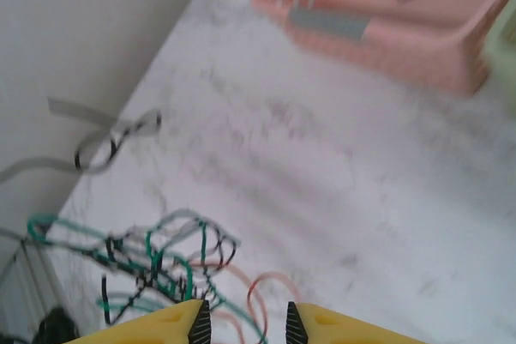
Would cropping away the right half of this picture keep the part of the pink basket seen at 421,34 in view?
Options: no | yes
no
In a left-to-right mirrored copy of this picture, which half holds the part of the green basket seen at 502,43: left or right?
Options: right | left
left
